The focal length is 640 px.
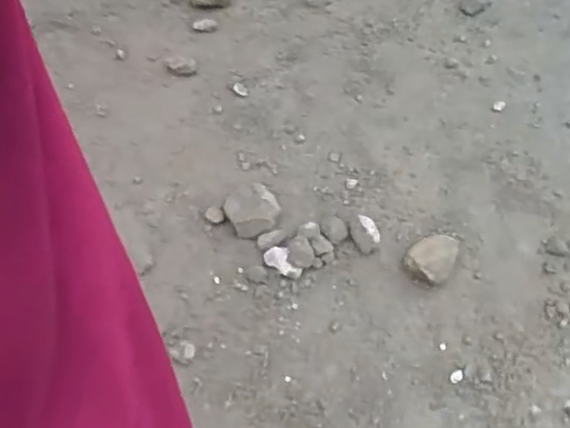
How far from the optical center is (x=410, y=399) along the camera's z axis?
1.221 m

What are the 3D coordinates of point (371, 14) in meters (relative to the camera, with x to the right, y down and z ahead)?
(0.243, -0.557, 1.786)

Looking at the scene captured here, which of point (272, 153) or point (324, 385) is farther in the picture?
point (272, 153)

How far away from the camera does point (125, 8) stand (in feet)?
6.087

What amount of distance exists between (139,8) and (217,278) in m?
0.921

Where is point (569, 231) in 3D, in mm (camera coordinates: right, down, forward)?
(637, 39, 1400)

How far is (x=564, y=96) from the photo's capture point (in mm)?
1616

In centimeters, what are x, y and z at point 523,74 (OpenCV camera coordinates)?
(63.2, -36.6, 166.6)

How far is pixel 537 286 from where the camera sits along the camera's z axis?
1338mm

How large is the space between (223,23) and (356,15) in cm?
37.3

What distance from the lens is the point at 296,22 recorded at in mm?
1820

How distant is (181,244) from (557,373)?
0.826 metres

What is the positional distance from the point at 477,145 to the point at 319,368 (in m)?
0.681

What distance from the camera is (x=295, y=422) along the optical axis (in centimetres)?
120.2

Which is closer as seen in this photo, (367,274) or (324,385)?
(324,385)

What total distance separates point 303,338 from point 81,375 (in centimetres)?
98.1

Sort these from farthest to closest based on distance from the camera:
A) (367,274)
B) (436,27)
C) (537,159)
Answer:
1. (436,27)
2. (537,159)
3. (367,274)

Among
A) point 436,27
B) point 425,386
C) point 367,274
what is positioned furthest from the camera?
point 436,27

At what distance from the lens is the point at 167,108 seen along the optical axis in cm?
160.8

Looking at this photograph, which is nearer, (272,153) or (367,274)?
(367,274)

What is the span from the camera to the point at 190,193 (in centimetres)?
144.3

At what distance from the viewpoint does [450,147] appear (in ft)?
5.052

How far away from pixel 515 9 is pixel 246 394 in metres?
1.296
